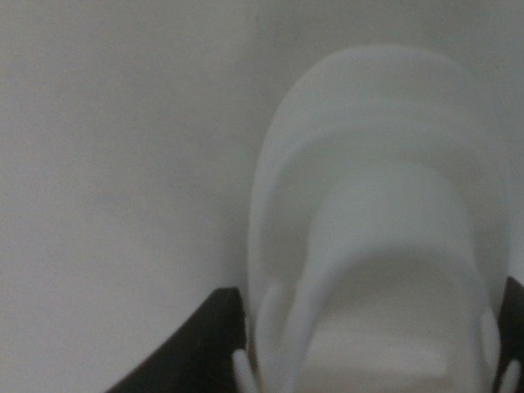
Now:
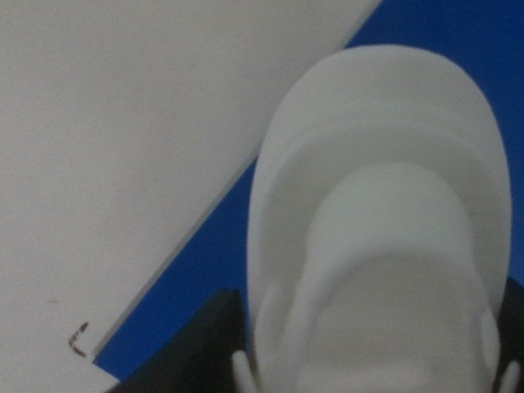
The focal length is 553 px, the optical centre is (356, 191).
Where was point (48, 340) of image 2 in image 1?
out of view
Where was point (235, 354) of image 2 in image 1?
on the gripper
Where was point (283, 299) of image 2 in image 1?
moved
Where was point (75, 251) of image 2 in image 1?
out of view
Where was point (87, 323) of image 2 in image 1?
out of view
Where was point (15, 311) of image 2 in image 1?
out of view
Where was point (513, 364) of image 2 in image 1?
on the gripper
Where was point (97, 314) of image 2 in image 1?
out of view
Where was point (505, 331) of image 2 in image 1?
on the gripper
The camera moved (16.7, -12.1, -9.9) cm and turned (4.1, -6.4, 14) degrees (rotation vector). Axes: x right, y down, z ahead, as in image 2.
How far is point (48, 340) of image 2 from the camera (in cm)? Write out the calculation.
In image 1: out of view, so can't triangulate
Depth by eye ≈ 17.4 cm
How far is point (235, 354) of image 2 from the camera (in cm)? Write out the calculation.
In image 1: it moves with the camera, so can't triangulate
Depth by eye ≈ 10.8 cm
